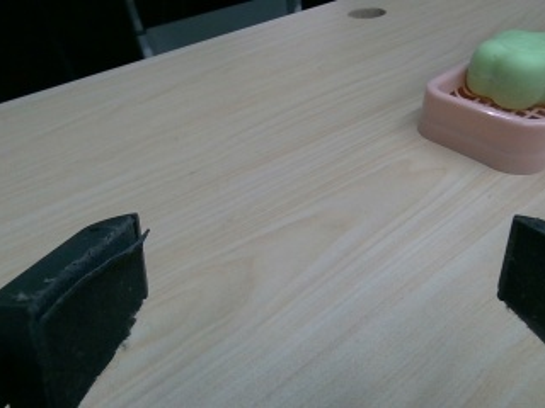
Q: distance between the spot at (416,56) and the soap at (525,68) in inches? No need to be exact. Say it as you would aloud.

six inches

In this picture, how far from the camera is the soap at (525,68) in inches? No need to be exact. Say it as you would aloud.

eight inches

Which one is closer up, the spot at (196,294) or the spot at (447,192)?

the spot at (196,294)

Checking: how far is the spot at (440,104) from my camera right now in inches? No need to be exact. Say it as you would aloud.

nine inches

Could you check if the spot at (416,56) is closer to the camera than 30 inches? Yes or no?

yes

